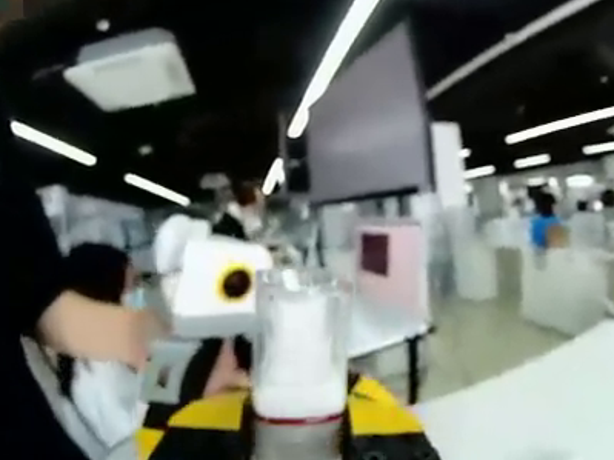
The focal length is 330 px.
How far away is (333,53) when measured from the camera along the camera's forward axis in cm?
239.0

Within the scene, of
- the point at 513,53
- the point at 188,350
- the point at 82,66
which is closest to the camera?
the point at 188,350

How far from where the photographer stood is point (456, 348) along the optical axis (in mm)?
2378

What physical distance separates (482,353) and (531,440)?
2.17 meters

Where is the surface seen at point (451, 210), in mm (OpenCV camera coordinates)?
(1880, -277, 3961)

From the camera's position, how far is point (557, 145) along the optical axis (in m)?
4.02

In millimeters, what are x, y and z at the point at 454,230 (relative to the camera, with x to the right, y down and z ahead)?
(1907, -18, 3923)

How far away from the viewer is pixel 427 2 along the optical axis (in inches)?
82.55

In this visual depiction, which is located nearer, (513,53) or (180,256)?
(180,256)

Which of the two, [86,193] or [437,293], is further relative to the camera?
[86,193]

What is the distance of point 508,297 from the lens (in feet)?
10.28

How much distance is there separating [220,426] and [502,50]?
3.54 metres

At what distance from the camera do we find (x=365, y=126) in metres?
0.73

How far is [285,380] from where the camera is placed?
85 millimetres

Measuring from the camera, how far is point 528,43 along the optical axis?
2.37 meters

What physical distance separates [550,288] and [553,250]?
1.083ft

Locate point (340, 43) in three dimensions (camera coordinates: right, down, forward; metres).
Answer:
(0.269, -1.460, 2.251)

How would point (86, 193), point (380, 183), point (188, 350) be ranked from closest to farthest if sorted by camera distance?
1. point (188, 350)
2. point (380, 183)
3. point (86, 193)

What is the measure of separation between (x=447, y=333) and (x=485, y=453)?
2.64 meters

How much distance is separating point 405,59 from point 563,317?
263.5 centimetres

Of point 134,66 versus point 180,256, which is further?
point 134,66

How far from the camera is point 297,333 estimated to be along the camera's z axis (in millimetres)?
86

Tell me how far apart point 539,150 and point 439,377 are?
4.50m
